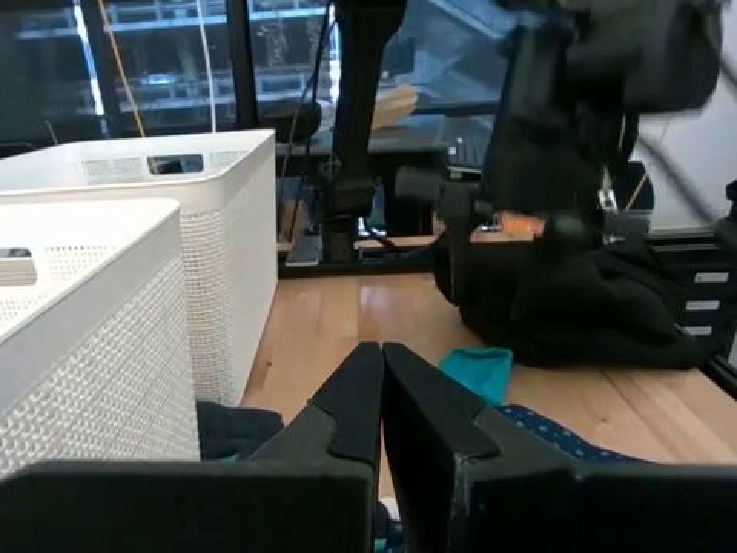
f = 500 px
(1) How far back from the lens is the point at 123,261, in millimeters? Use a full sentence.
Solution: Measured from the camera, the point at 123,261 is 207 mm away.
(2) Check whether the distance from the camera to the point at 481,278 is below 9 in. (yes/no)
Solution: No
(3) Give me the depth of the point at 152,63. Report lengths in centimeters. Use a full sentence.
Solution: From the lens, the point at 152,63 is about 288.7 cm away.
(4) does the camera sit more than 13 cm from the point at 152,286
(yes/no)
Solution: Yes
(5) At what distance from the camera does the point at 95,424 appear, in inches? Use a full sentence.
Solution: The estimated depth of the point at 95,424 from the camera is 7.6 in.
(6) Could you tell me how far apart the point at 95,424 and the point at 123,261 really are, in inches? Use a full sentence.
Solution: The segment joining the point at 95,424 and the point at 123,261 has a length of 2.7 in.
